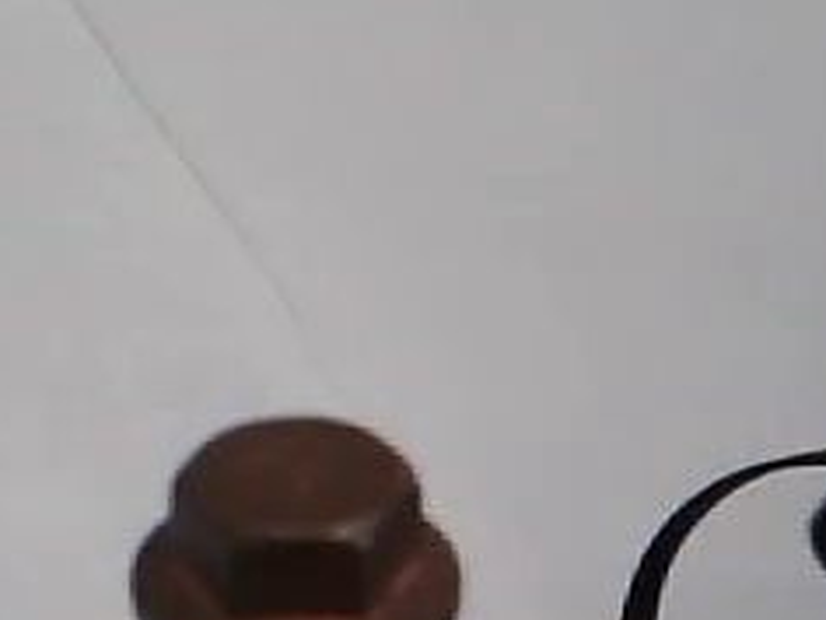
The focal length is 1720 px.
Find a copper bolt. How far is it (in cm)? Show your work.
Position in the image: (299, 562)
Endpoints: (145, 549), (449, 549)
Apparent span = 449 − 145 = 304 px
Real span ≈ 1.9 cm
Distance from the camera = focal length × real span / apparent span = 1720 × 1.9 / 304 = 10.8 cm
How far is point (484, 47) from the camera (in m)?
0.750
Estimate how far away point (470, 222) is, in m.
0.765
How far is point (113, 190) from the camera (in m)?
0.729
